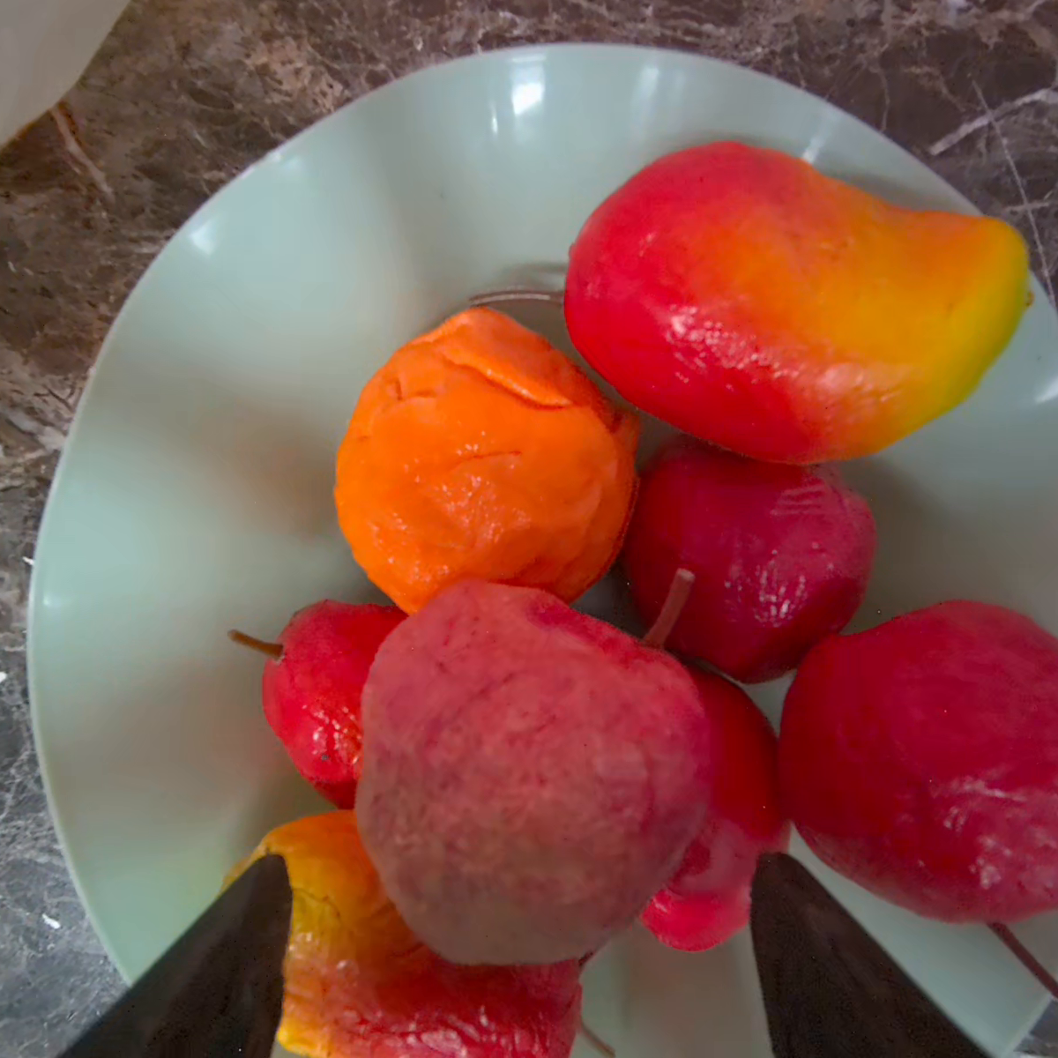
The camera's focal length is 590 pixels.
The small glossy fruit near (476, 459) is roughly 6.6 centimeters across.
Edge to edge, the matt pinkish peach near (523, 770) spans 5.7 centimeters.
The straight-line distance between the pale green wavy-rimmed dish near (192, 459) and the matt pinkish peach near (523, 770) is 10.1 centimeters.
